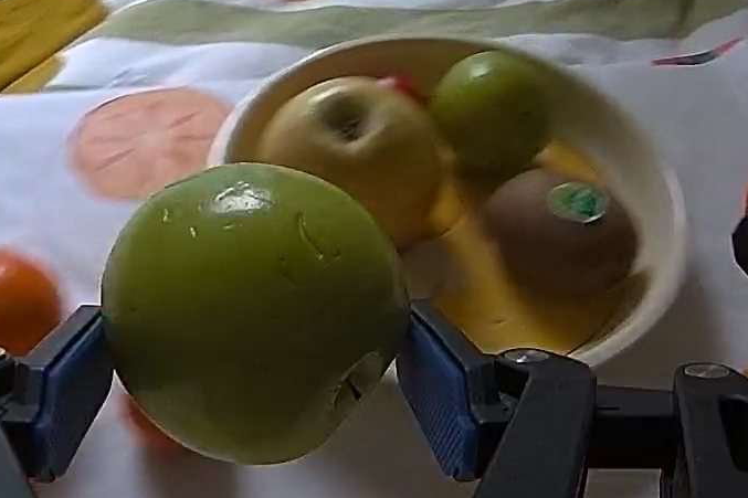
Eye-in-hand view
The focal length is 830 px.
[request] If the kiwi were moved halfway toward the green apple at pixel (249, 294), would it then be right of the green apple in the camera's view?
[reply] Yes
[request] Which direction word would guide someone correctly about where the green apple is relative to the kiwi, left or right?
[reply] Left
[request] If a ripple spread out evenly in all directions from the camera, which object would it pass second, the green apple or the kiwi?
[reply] The kiwi
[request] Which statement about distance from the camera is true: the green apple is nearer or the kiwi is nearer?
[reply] The green apple is nearer
